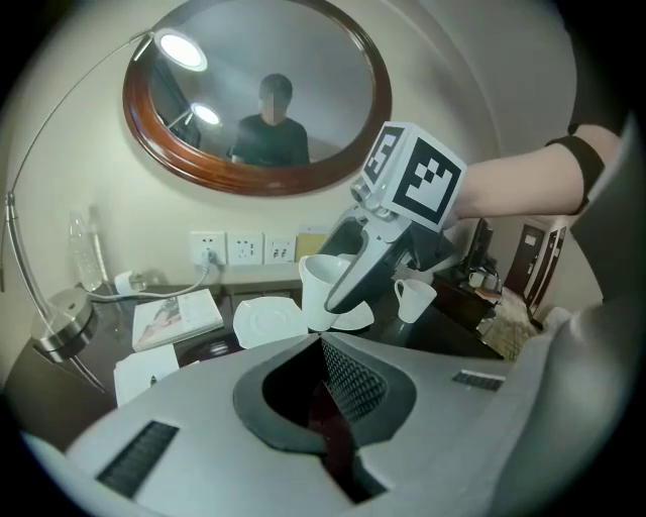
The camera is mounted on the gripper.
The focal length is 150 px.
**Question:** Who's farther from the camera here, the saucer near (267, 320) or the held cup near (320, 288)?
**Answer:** the saucer

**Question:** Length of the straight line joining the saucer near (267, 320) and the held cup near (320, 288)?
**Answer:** 184 millimetres

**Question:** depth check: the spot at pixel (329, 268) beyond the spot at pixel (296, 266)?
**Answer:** no

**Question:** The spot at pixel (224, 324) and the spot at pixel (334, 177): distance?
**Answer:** 449 millimetres

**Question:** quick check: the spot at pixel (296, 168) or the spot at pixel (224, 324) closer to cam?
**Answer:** the spot at pixel (224, 324)

